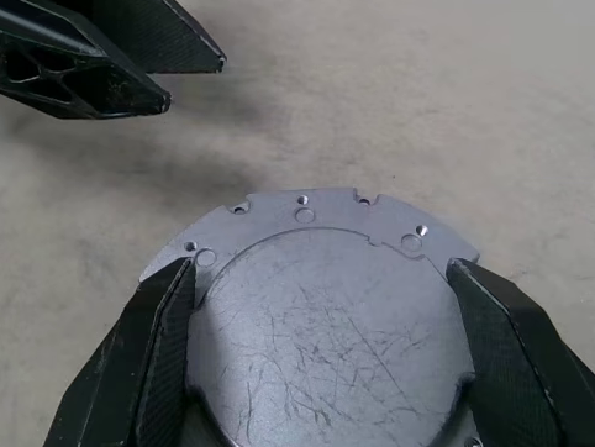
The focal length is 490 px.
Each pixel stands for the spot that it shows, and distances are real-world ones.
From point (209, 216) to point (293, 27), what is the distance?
12.7 centimetres

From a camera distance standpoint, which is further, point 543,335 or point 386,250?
point 386,250

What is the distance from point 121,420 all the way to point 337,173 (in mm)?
109

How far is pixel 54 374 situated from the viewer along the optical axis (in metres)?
0.11

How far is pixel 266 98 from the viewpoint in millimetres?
179

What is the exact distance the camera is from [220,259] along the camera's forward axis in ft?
0.36

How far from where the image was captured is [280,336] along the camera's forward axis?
0.10 metres

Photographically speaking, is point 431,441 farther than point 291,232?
No

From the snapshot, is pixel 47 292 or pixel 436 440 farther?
pixel 47 292

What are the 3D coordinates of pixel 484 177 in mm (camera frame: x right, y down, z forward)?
(59, -15, 158)

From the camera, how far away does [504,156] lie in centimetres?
16.4

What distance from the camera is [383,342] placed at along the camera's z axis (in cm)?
9.6

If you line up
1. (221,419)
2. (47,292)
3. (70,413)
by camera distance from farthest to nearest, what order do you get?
(47,292)
(221,419)
(70,413)

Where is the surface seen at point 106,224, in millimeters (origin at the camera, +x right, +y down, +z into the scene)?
(-56, 0, 139)

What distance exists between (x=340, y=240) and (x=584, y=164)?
0.10 m

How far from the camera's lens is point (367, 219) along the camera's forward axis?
0.12 m

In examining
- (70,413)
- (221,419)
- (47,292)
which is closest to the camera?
(70,413)

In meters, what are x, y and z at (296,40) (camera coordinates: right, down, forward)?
(0.000, -0.078, 0.204)

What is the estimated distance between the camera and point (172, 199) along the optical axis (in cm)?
14.7

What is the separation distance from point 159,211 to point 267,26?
0.365 feet

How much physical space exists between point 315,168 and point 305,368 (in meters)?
0.08

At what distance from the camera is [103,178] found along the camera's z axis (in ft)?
0.49

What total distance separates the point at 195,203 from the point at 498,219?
9.0 centimetres
